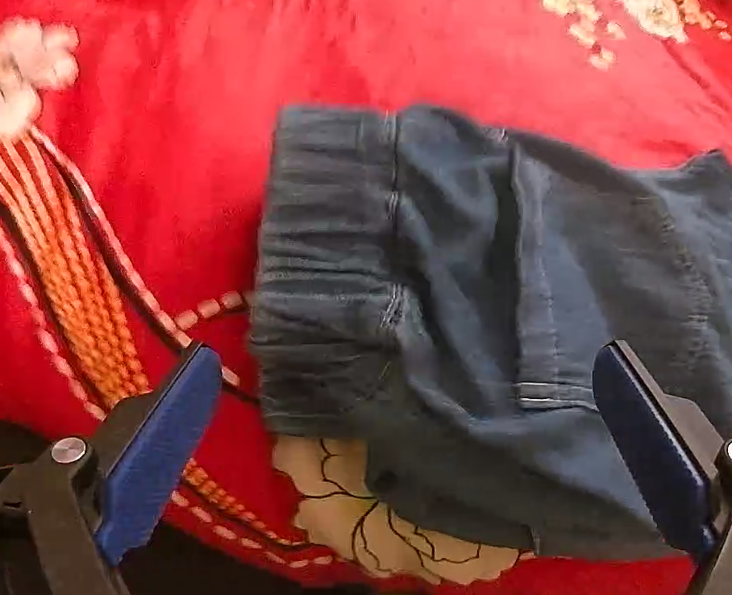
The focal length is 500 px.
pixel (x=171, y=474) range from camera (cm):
9
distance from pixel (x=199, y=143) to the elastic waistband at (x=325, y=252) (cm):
9
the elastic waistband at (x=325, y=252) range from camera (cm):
13
